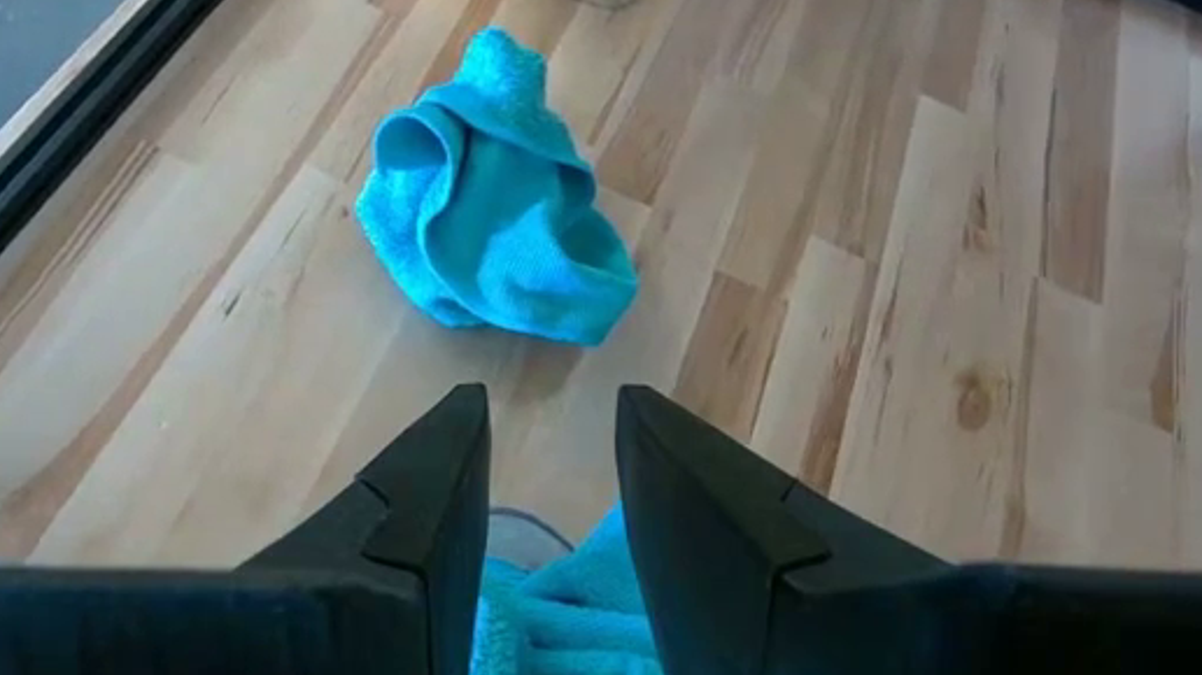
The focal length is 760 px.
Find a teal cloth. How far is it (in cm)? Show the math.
Pixel: (499, 250)
Edge pixels: (428, 89), (535, 334)
Size in pixels = √((535 − 428)² + (334 − 89)²) = 267 px
Real size ≈ 12.3 cm
Depth = focal length × real size / size in pixels = 760 × 12.3 / 267 = 35.0 cm
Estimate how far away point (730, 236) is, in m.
0.423
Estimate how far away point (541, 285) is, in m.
0.321
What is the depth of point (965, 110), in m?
0.492
